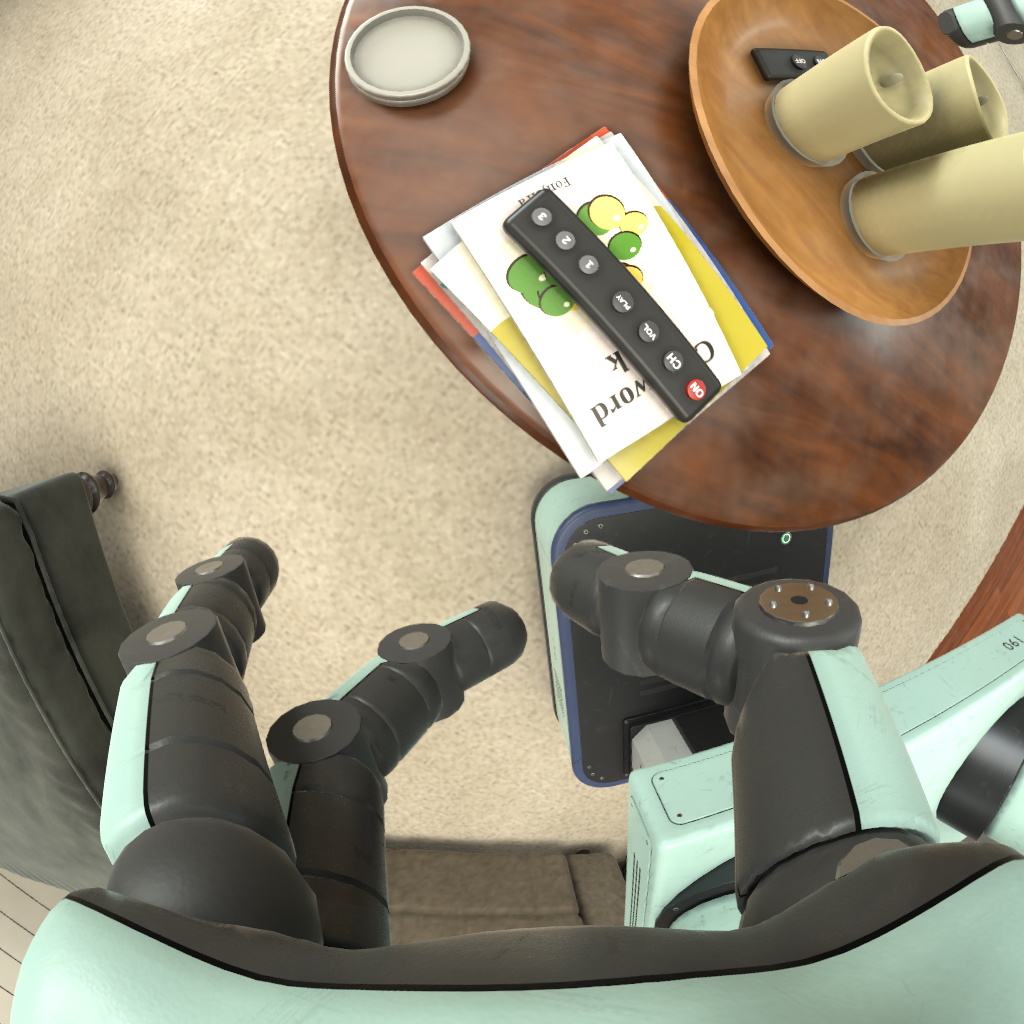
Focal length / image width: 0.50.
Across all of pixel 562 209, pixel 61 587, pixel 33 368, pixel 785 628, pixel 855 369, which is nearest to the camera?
pixel 785 628

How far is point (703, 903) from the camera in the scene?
0.913ft

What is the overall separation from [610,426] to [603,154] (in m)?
0.212

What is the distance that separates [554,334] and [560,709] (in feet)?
2.424

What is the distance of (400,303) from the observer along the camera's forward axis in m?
0.816

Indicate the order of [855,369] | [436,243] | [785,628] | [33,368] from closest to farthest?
[785,628] < [436,243] < [855,369] < [33,368]

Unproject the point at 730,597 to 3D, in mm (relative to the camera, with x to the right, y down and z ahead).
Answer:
(46, 18, 100)

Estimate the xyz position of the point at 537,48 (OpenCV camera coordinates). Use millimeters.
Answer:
(21, -388, 307)

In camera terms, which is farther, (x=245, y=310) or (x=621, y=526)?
(x=245, y=310)

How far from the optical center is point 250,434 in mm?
847

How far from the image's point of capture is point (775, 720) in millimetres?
66

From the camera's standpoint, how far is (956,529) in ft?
3.627

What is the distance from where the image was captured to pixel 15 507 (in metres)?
0.526

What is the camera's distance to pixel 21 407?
2.463 feet

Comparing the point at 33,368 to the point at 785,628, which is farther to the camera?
the point at 33,368

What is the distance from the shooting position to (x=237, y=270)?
759 millimetres

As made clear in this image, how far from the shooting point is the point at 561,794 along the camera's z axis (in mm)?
1169

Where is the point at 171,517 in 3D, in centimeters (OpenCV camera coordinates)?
(-67.7, 1.1, 86.8)

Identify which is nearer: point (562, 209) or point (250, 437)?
point (562, 209)

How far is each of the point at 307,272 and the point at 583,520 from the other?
628mm

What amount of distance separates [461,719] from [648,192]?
1036mm

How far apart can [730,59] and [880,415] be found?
1.253 ft

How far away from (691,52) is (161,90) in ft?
3.395
